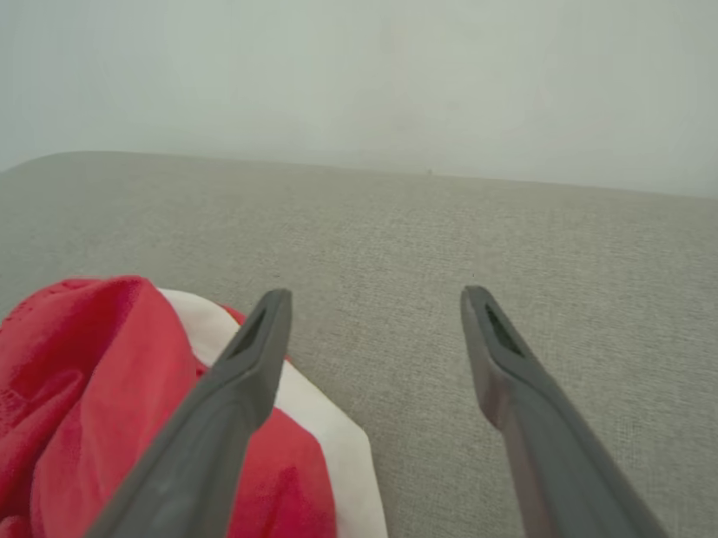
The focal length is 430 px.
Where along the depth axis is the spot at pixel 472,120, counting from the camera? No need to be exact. Roughly 20 inches
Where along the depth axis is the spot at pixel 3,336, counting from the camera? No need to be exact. Roughly 8 inches
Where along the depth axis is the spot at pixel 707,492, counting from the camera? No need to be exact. Roughly 6 inches
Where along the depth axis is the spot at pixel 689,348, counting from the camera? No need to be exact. Roughly 8 inches
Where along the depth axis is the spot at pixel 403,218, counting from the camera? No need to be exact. Roughly 13 inches
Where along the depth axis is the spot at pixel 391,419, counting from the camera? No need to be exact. Roughly 8 inches
